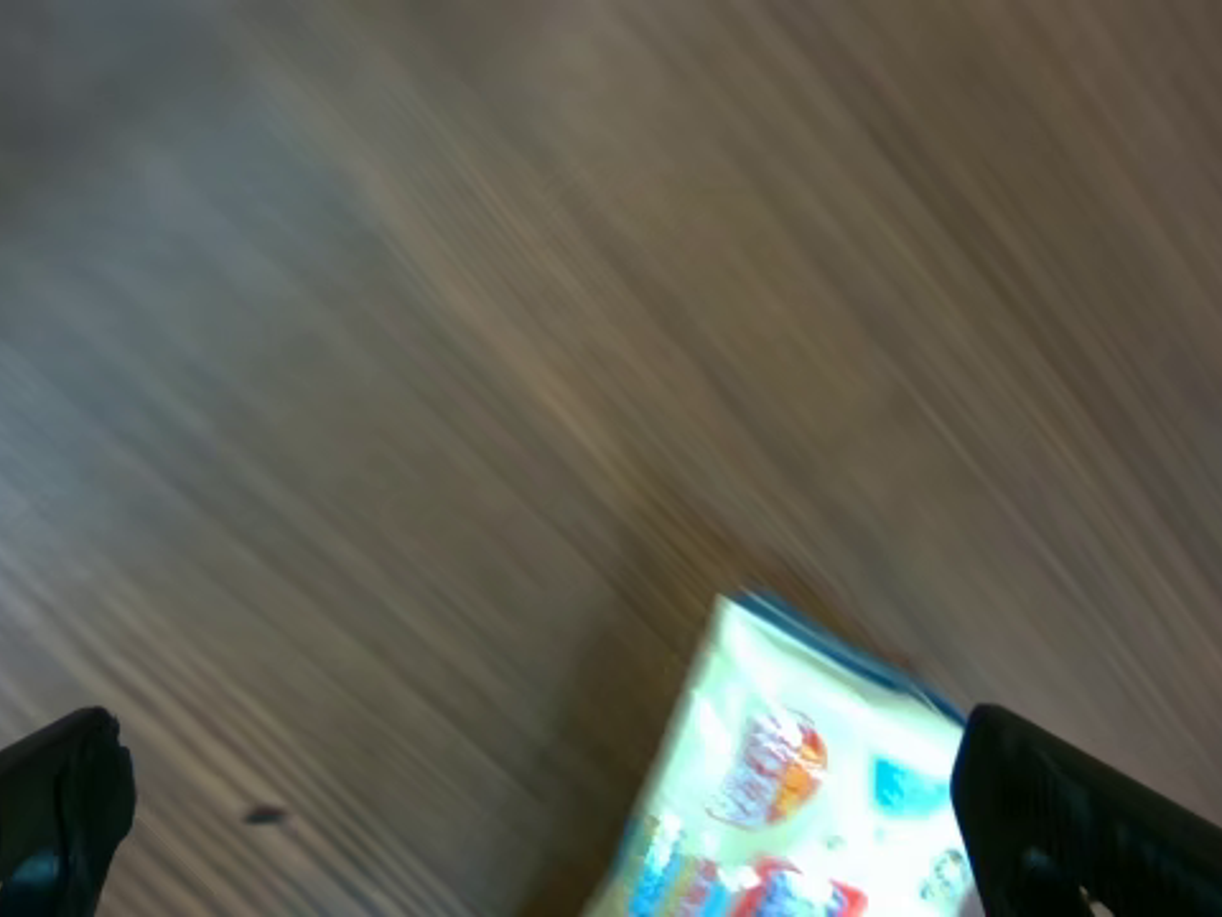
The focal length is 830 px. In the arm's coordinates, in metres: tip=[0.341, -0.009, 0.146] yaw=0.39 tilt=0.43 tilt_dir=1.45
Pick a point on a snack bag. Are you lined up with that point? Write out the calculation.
Snack bag: at (793, 816)
Where the gripper would land: (425, 528)
Offset right in the picture ≈ 0.106 m
Offset up in the picture ≈ -0.084 m
Picture right, in the arm's axes = (cos(yaw), sin(yaw)) = (cos(0.39), sin(0.39)) = (0.925, 0.380)
Picture up, in the arm's axes = (-sin(yaw), cos(yaw)) = (-0.380, 0.925)
Move = offset right · picture right + offset up · picture up = 0.106 · (0.925, 0.380) + (-0.084) · (-0.380, 0.925) = (0.130, -0.037) m
Goal = tip + move = (0.341, -0.009) + (0.130, -0.037) = (0.471, -0.046) m
Distance to move = √(0.130² + (-0.037)²) = 0.135 m
Lined up (within 0.02 m)? 0.135 ≥ 0.02, so no
